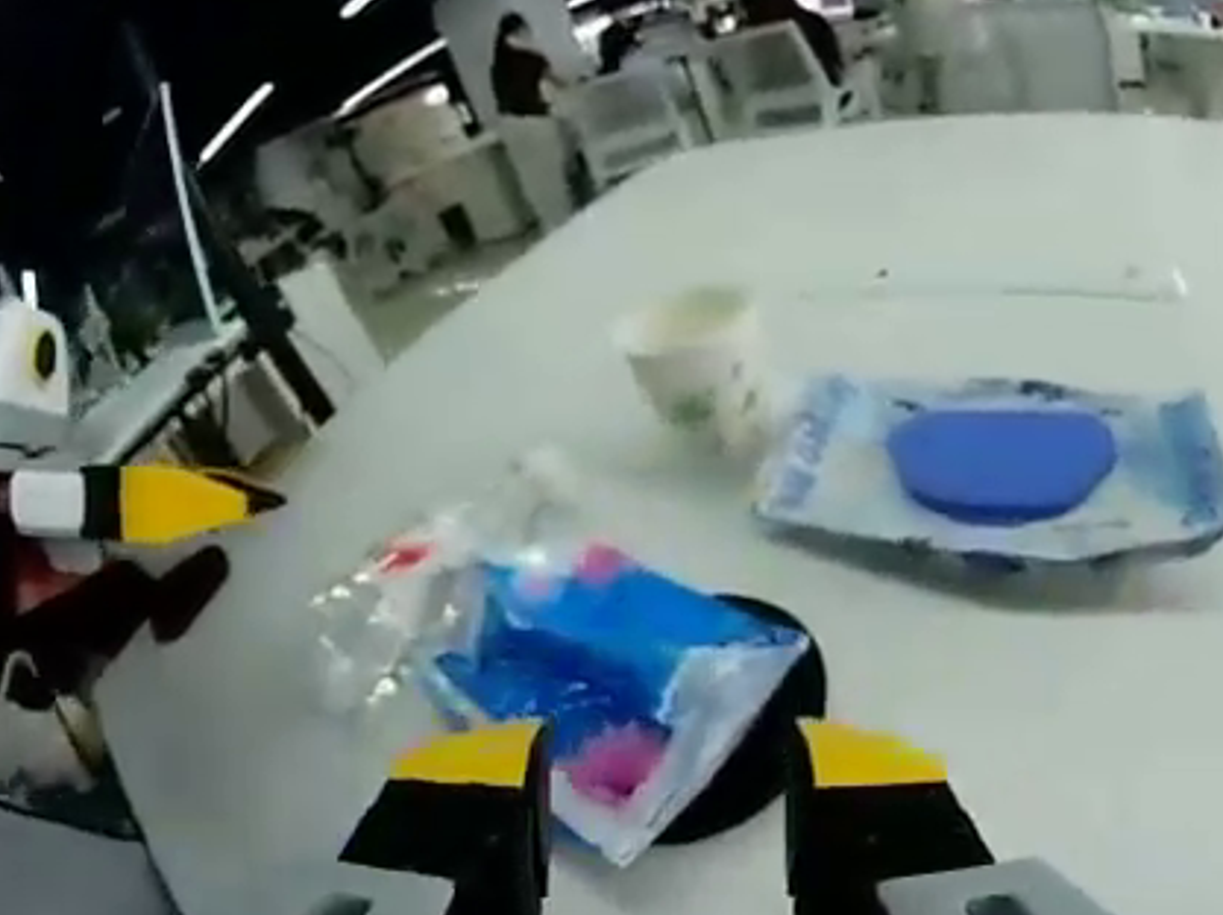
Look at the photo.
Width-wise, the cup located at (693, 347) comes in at 60 millimeters.
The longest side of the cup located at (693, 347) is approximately 91 millimeters.
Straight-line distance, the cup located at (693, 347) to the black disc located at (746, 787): 185 millimeters.
